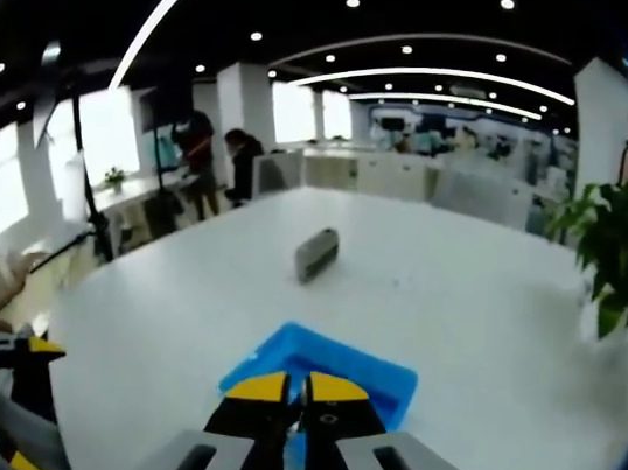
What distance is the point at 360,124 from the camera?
5.524 meters

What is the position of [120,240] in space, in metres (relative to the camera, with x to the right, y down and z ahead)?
(-1.610, 0.021, 1.612)

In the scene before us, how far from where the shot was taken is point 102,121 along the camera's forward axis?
248.3 centimetres

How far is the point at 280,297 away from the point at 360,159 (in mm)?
2506

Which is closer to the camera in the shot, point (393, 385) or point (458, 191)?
point (393, 385)

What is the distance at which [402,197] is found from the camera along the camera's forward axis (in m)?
2.496

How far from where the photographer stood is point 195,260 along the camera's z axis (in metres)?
0.552

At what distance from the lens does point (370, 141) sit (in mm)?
5458

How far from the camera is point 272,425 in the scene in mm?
57

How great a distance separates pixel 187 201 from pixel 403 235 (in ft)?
6.967

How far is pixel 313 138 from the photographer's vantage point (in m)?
5.673

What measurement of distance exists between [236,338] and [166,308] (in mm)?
169

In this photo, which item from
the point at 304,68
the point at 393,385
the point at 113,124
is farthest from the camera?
the point at 304,68

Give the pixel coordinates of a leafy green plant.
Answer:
[619, 246]

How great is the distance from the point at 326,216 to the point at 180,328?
57.2 cm

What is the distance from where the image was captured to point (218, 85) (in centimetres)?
344.8

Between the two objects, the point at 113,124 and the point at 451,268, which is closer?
the point at 451,268

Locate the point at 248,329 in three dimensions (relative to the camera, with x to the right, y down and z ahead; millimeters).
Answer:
(-99, 144, 347)
